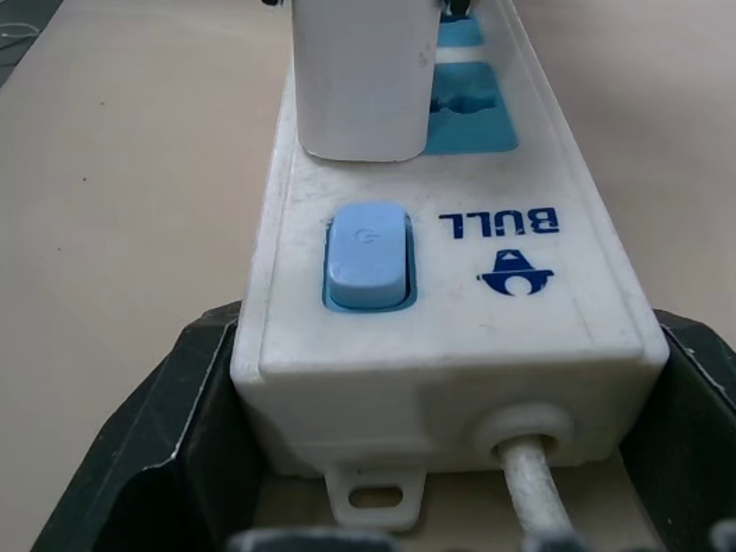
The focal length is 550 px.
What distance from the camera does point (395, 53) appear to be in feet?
0.276

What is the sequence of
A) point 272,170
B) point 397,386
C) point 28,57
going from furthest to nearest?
point 28,57 → point 272,170 → point 397,386

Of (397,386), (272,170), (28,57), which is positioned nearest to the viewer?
(397,386)

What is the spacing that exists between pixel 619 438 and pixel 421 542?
0.034m

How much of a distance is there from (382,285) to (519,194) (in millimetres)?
31

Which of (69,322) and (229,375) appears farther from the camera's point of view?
(69,322)

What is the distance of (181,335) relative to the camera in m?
0.075

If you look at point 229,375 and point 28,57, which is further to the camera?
point 28,57

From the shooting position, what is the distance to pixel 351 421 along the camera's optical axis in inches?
2.92

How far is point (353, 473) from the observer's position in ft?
0.269

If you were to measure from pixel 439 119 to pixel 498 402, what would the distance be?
5.6 cm

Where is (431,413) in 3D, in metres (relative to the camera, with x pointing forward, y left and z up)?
(0.073, -0.008, -0.018)

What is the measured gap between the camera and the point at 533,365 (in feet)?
0.222

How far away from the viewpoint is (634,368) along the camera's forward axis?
2.68 inches

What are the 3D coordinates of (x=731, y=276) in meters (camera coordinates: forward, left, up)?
(0.122, -0.083, 0.000)

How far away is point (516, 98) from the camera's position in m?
0.107

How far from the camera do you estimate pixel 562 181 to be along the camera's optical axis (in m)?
0.090

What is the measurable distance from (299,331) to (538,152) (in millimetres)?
54

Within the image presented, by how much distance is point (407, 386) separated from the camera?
0.069 meters

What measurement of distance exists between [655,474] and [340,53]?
7.6 cm

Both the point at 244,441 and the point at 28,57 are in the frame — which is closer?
the point at 244,441

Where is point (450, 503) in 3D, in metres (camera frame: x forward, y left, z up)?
(0.088, -0.013, -0.037)
